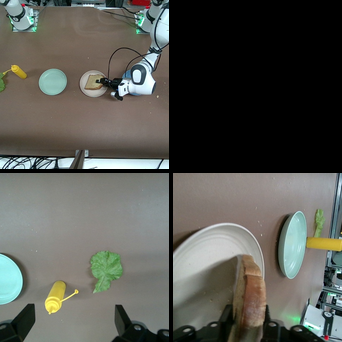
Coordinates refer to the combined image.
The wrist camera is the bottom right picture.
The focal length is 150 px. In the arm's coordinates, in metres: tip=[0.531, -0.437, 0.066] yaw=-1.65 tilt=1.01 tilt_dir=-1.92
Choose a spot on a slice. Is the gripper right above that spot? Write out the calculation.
Slice: pixel (249, 294)
Where the gripper would land: (205, 294)
Offset right in the image: about -0.013 m, after correcting for the viewing angle (in raw pixels, the point is right of the landing spot)
Offset up in the image: about 0.035 m
Image right, in the arm's axes = (cos(yaw), sin(yaw)) = (cos(-1.65), sin(-1.65)) = (-0.079, -0.997)
Image up, in the arm's axes = (-sin(yaw), cos(yaw)) = (0.997, -0.079)
Move = offset right * image right + offset up * image up = -0.013 * (-0.079, -0.997) + 0.035 * (0.997, -0.079) = (0.036, 0.010) m
New position = tip + move = (0.531, -0.437) + (0.036, 0.010) = (0.567, -0.427) m
Distance to move = sqrt(0.036^2 + 0.010^2) = 0.037 m
Lined up (within 0.02 m)? 0.037 >= 0.02, so no
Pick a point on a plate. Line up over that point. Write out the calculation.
Plate: pixel (199, 263)
Where the gripper would land: (205, 294)
Offset right in the image: about -0.002 m
Offset up in the image: about 0.047 m
Image right, in the arm's axes = (cos(yaw), sin(yaw)) = (cos(-1.65), sin(-1.65)) = (-0.079, -0.997)
Image up, in the arm's axes = (-sin(yaw), cos(yaw)) = (0.997, -0.079)
Move = offset right * image right + offset up * image up = -0.002 * (-0.079, -0.997) + 0.047 * (0.997, -0.079) = (0.047, -0.002) m
New position = tip + move = (0.531, -0.437) + (0.047, -0.002) = (0.578, -0.439) m
Distance to move = sqrt(0.047^2 + (-0.002)^2) = 0.047 m
Lined up already (within 0.02 m)? 0.047 >= 0.02, so no
